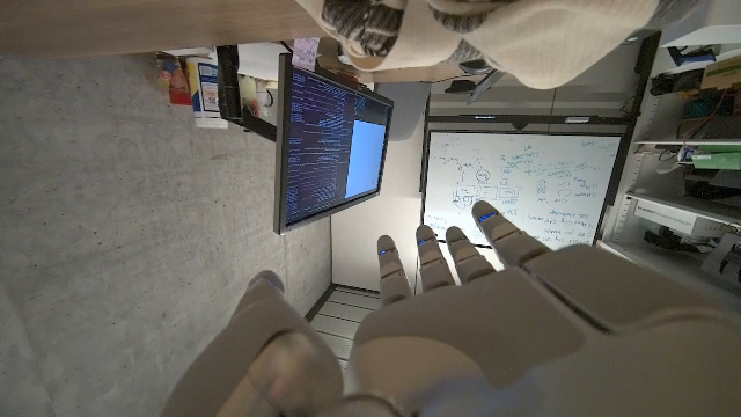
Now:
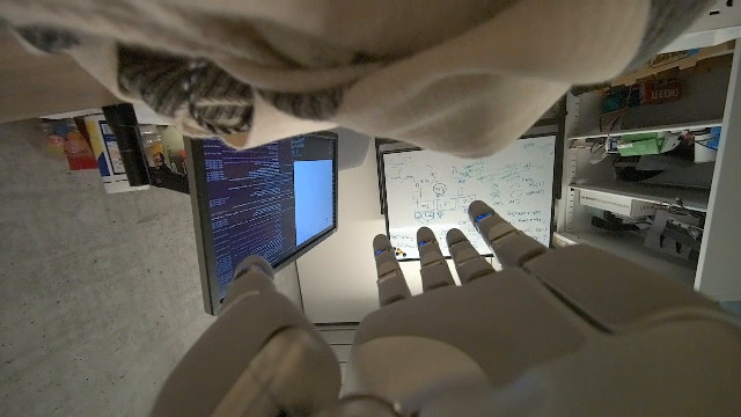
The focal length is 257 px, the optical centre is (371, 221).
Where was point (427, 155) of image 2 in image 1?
[475, 139]
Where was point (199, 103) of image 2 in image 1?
[366, 29]
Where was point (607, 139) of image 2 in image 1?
[682, 148]
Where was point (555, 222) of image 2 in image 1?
[601, 230]
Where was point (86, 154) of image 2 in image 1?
[184, 91]
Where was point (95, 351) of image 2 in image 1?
[173, 257]
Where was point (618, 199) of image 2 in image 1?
[681, 215]
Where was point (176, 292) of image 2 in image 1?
[233, 225]
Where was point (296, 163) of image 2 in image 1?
[356, 123]
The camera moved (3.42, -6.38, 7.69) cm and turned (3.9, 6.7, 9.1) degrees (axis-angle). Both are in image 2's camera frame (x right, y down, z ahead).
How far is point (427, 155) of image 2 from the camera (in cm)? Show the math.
Match in image 1: (475, 139)
Lens distortion: small
With the camera's turn undone = (475, 139) rotated by (-3.9, -6.7, -9.1) degrees = (428, 148)
Parallax in y = 148 − 155 = -7 px, too small to triangulate
Depth ≈ 181.5 cm
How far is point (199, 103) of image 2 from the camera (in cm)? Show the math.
Match in image 1: (366, 29)
Lens distortion: small, but non-square pixels can throw off triangulation
Depth ≈ 11.9 cm
